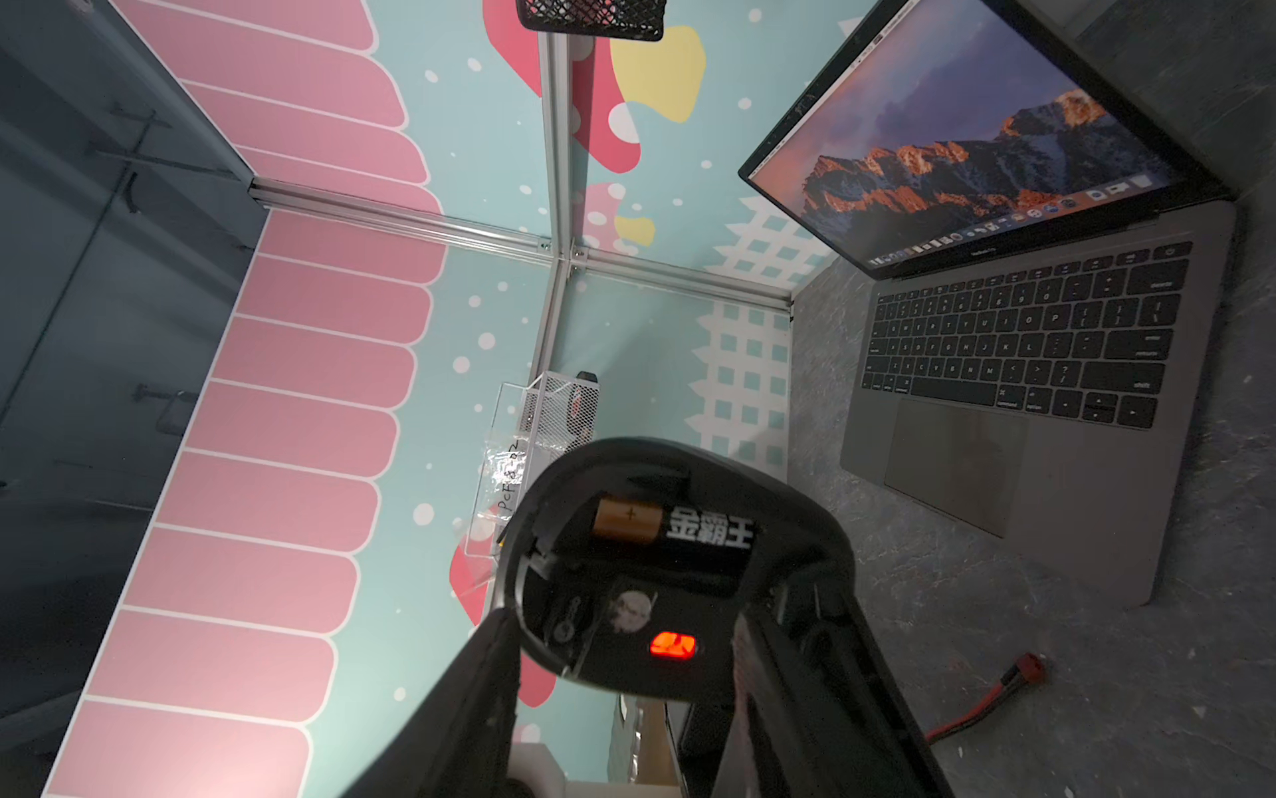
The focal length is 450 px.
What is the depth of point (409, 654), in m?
0.655
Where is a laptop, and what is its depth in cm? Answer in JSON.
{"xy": [1034, 223], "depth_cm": 33.2}
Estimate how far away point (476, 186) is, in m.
0.699
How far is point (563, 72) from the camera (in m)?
0.461
